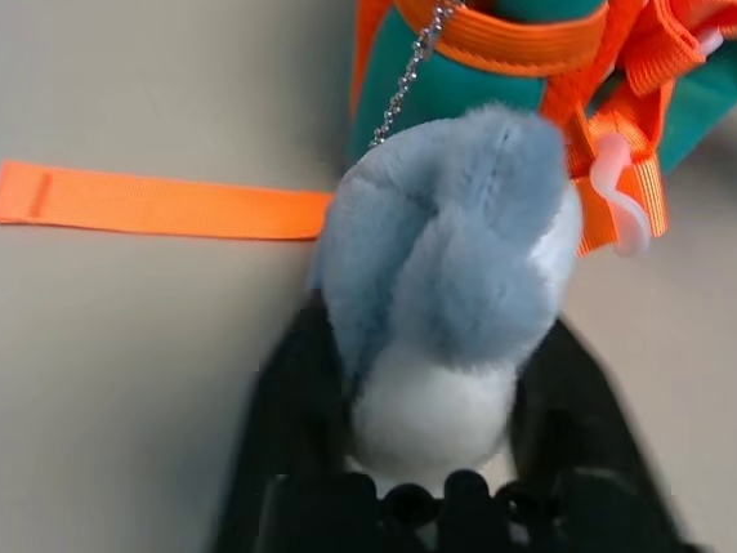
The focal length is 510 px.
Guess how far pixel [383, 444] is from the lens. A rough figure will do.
Its depth is about 9 cm.
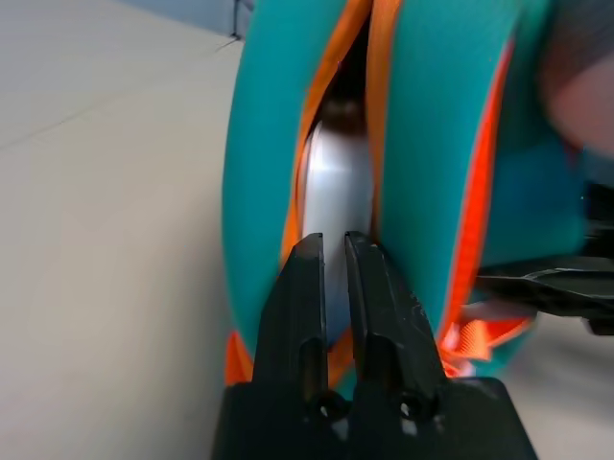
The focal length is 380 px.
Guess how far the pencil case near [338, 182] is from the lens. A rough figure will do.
Its depth is about 13 cm.
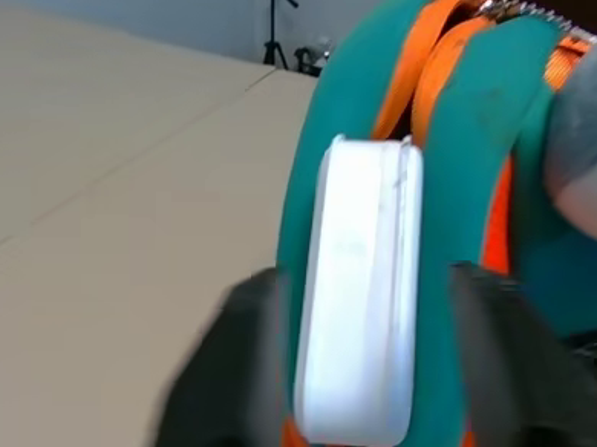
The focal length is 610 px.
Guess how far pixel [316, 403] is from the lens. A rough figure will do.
Its depth is about 15 cm.
